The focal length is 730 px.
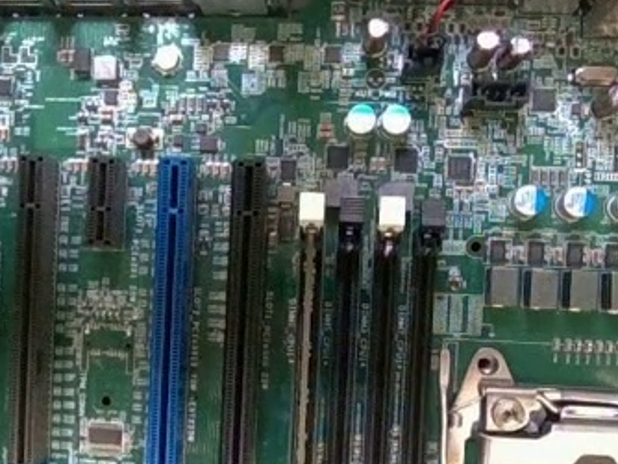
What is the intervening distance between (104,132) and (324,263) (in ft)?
0.243

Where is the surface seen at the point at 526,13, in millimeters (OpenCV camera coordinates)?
(58, -58, 209)

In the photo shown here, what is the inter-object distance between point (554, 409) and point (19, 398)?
0.478 ft

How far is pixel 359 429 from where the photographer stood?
0.650 feet

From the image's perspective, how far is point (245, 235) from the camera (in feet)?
0.655

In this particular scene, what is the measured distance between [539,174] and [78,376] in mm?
141

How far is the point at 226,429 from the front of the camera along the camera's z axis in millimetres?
194

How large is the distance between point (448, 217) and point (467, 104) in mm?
30

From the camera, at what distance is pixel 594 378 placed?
0.656 ft

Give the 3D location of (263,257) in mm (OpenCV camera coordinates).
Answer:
(-13, 7, 202)

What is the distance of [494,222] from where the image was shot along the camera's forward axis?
8.06 inches

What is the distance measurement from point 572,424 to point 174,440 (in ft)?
0.348

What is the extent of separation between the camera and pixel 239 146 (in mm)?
209

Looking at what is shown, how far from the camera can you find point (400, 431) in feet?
0.648

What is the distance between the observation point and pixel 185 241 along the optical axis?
19.9 centimetres

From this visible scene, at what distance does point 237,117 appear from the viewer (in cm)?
20.9

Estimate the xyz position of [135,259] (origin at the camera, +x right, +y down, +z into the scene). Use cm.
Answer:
(-5.0, 0.8, 20.6)

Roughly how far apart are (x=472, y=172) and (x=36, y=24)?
0.132 metres
